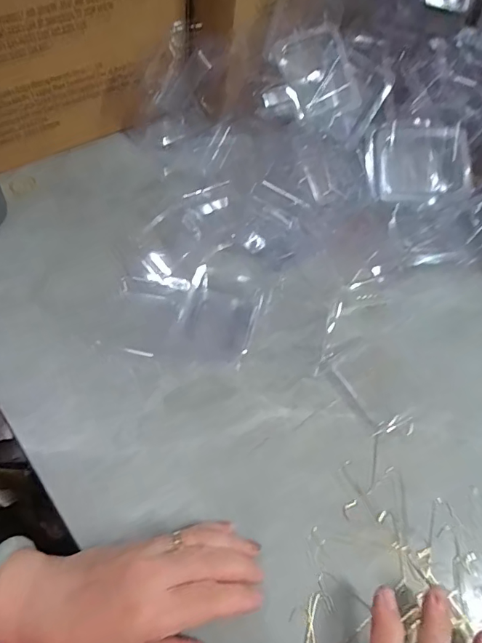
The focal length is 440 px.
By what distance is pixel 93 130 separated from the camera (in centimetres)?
53.8

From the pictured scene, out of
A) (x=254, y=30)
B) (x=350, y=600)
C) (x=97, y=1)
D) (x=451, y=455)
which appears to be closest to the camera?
(x=350, y=600)

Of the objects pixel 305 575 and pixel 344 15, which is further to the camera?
pixel 344 15

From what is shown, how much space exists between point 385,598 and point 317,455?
0.104 metres

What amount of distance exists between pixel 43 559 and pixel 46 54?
46.5 centimetres

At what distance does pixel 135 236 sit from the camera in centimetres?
46.1

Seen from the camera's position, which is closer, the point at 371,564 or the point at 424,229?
the point at 371,564

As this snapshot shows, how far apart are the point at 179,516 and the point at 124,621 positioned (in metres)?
0.090

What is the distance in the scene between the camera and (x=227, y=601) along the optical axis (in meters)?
0.275

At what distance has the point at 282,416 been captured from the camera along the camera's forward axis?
0.386 metres

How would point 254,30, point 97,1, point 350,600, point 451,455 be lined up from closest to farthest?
point 350,600
point 451,455
point 97,1
point 254,30

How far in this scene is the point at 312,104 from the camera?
1.718 ft

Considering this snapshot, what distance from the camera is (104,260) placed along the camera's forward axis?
17.57 inches

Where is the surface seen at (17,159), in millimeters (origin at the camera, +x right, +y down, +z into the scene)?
(-268, -194, 497)

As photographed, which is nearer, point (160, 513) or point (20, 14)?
point (160, 513)

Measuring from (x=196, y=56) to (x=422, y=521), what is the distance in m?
0.480

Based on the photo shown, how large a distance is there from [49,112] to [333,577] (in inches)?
20.90

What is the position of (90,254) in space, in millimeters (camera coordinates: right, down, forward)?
(-162, -71, 453)

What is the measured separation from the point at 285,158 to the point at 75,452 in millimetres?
371

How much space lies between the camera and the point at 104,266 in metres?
0.442

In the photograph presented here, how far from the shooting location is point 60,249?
456 millimetres

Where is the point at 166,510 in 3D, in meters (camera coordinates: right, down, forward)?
(-0.058, 0.141, 0.334)

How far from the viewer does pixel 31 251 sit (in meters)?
0.451
